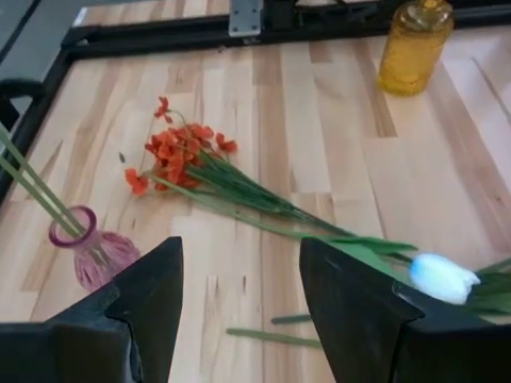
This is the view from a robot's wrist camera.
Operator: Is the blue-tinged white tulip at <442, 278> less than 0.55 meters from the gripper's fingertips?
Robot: yep
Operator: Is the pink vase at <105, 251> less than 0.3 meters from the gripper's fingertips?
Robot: yep
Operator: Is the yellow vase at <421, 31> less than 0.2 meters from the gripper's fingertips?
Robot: nope
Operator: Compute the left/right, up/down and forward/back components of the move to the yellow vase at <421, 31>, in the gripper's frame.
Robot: right: 0.228 meters, up: 0.098 meters, forward: 0.332 meters
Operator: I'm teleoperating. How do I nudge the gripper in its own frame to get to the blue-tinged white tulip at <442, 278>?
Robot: right: 0.182 meters, down: 0.106 meters, forward: 0.146 meters
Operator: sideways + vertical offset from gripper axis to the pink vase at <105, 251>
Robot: left: 0.099 meters, down: 0.089 meters
